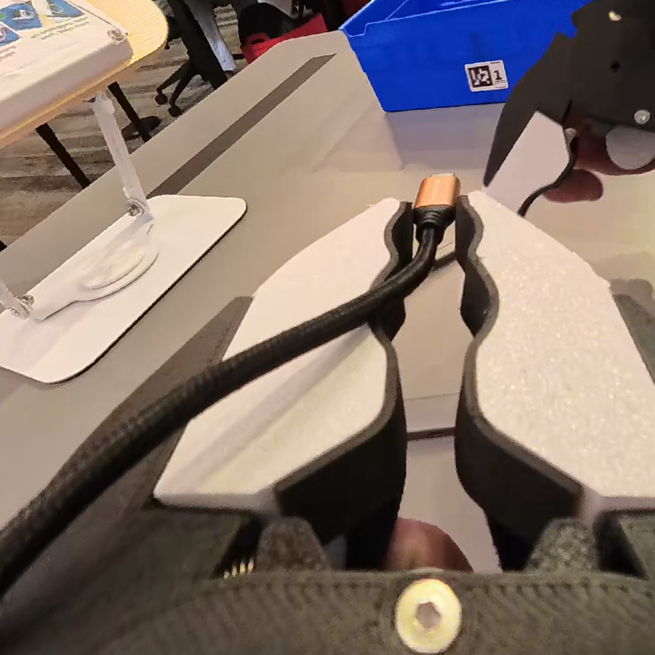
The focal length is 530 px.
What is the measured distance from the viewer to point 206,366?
0.088 meters

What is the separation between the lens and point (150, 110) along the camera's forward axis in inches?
139.84

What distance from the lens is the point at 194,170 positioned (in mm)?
654

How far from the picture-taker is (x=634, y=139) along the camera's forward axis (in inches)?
7.73

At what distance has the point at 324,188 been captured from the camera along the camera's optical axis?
20.10 inches

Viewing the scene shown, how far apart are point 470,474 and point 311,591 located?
2.8cm

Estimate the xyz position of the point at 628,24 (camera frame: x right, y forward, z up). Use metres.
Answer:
(0.118, 0.176, 0.120)

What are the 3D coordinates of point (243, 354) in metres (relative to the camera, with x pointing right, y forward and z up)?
(-0.011, 0.084, -0.003)

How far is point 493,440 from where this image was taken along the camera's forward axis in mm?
69

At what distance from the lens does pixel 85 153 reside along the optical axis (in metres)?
3.309

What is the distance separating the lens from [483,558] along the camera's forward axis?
23.5cm

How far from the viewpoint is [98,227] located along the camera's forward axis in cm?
63.3

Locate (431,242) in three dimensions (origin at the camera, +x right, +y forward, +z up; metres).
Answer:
(0.024, 0.117, 0.020)
